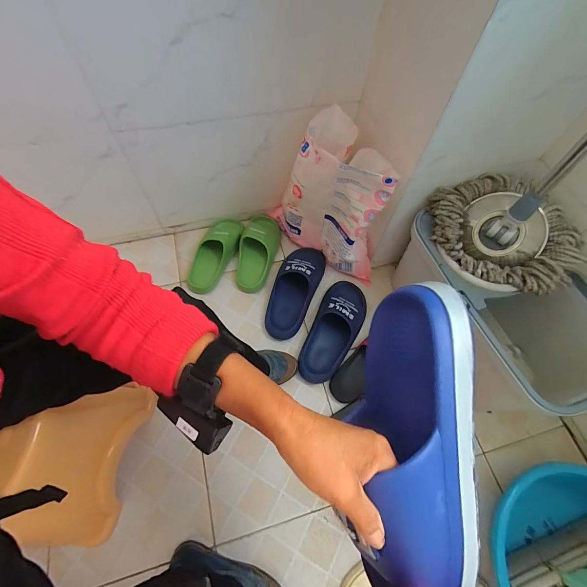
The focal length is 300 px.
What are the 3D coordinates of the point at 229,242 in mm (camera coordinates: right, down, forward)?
(-180, -143, 854)

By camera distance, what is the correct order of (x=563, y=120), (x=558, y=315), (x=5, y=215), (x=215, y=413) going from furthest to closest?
1. (x=558, y=315)
2. (x=563, y=120)
3. (x=215, y=413)
4. (x=5, y=215)

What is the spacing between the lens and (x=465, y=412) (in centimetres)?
24.3

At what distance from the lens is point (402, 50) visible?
0.450 metres

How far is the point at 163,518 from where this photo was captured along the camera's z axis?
23.90 inches

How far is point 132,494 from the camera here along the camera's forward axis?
634 mm

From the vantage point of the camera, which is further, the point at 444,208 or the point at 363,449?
the point at 444,208

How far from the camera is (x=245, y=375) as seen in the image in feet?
0.837

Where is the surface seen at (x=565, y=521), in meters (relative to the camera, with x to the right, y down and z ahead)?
(0.554, 0.465, 0.620)

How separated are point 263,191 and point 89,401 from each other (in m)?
0.655

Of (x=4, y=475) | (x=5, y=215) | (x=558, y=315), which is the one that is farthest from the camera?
(x=558, y=315)

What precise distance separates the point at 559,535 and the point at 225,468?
0.695m

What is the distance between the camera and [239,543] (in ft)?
1.979

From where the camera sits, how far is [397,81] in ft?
1.785

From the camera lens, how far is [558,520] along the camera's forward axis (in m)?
0.621

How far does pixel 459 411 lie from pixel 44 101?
0.817 metres

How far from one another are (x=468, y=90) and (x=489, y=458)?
0.751 metres

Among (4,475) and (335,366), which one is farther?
(335,366)

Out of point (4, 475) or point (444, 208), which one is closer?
point (4, 475)

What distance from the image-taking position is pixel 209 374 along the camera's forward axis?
0.255m

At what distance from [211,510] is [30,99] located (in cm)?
86.2

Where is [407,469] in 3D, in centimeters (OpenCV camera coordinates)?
(8.5, 13.2, 22.8)

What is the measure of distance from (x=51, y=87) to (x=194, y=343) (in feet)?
2.022
